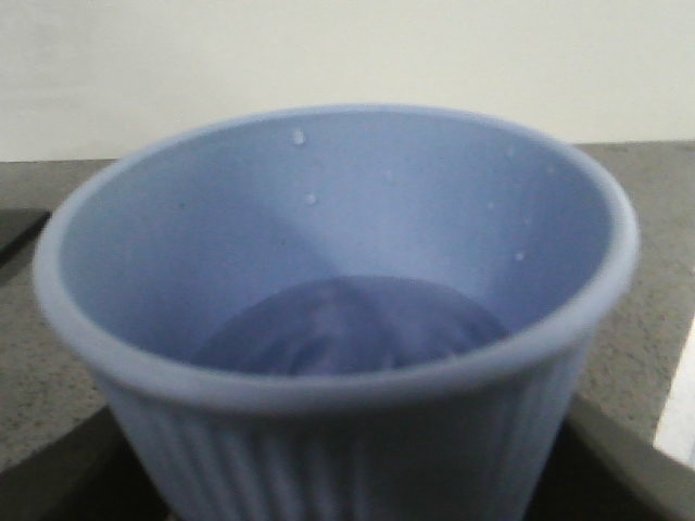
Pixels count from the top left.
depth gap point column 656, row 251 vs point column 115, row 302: 19.4 cm.
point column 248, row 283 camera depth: 12.1 cm.
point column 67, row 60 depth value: 40.1 cm.
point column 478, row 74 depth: 38.5 cm.
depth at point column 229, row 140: 11.1 cm.
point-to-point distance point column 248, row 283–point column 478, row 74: 31.7 cm.
